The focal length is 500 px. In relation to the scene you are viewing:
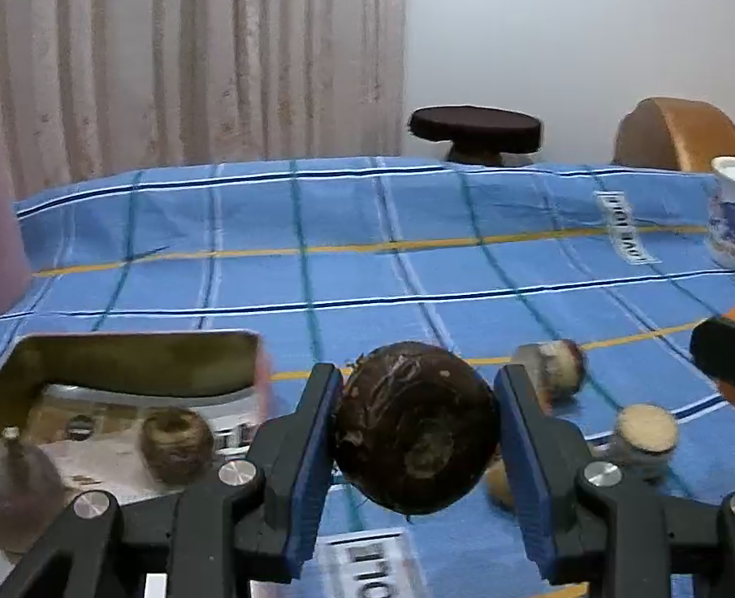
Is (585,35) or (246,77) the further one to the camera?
(585,35)

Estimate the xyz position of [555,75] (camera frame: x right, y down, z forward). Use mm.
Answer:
(975, -1160, 2283)

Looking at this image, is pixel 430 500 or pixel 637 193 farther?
pixel 637 193

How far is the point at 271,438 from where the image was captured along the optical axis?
0.310 ft

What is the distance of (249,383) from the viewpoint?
26.4 centimetres

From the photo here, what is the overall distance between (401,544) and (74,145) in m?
1.16

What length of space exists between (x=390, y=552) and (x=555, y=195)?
375mm

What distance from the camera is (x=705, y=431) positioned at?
22.6 cm

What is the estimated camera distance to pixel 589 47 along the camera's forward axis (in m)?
2.14

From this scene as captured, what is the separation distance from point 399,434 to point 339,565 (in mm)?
115

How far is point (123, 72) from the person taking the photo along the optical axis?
107.1 centimetres

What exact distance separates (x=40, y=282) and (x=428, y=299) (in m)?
0.34

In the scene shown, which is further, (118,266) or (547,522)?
(118,266)

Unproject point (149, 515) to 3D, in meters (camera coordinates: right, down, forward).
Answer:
(-0.038, 0.038, 0.076)

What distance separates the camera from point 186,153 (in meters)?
1.37

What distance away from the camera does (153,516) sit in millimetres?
75

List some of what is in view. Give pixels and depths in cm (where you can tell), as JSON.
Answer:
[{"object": "dark brown fruit", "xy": [418, 430], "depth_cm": 10.1}, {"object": "open tin", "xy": [4, 422]}, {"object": "table", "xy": [329, 242], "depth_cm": 43.0}]

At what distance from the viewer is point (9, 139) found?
2.689 feet
